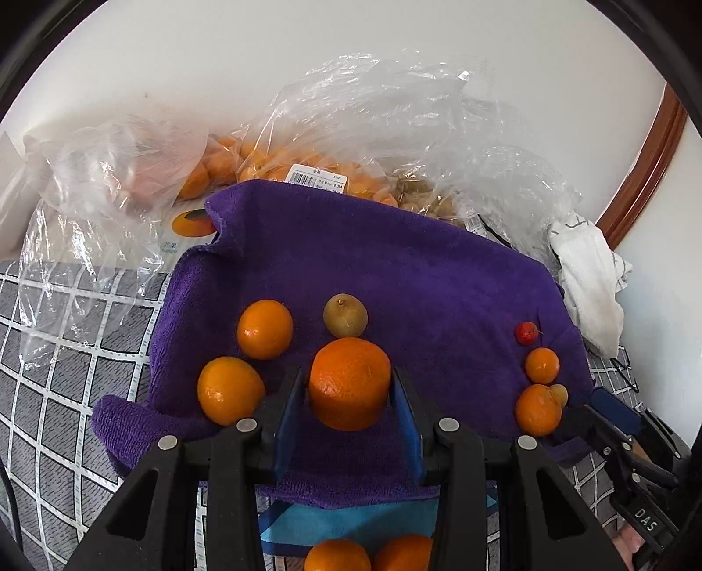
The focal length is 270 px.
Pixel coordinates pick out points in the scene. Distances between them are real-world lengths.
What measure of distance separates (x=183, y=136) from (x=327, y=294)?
0.693 feet

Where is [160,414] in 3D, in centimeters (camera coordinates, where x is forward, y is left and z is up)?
(8.4, 7.6, -4.5)

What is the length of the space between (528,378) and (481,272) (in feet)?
0.38

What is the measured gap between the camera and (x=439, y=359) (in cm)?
17.9

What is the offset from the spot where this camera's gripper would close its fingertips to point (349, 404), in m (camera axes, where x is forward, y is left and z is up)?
(-0.029, -0.001, -0.004)

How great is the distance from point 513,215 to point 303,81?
0.32 metres

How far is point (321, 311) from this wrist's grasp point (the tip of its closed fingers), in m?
0.06

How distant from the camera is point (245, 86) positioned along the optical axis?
0.22 meters

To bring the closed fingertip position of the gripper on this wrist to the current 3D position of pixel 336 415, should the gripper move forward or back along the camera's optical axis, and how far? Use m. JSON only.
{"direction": "back", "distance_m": 0.027}

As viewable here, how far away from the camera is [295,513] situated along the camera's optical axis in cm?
10.5

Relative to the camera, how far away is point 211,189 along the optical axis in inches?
9.28

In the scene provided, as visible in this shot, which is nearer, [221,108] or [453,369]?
[453,369]

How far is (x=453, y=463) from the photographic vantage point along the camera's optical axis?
0.06 metres

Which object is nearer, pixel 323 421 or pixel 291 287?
pixel 323 421

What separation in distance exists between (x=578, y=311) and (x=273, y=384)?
0.35 m

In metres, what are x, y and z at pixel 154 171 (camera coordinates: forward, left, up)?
(0.156, 0.155, 0.106)

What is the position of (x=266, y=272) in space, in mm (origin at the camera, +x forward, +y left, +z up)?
(184, 57, 23)

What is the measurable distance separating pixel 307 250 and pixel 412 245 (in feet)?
0.31

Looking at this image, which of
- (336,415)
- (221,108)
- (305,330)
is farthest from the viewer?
(221,108)

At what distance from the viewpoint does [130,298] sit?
0.457 ft

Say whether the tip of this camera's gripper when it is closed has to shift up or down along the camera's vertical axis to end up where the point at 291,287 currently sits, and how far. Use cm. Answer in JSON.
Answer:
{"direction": "up", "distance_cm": 4.7}

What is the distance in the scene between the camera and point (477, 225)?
261 millimetres

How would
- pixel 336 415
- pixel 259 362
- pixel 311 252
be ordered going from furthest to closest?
pixel 311 252, pixel 259 362, pixel 336 415

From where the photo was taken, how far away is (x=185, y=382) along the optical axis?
0.10 m

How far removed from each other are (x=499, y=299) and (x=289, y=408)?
23.7 centimetres

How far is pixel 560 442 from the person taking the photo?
15.4 cm
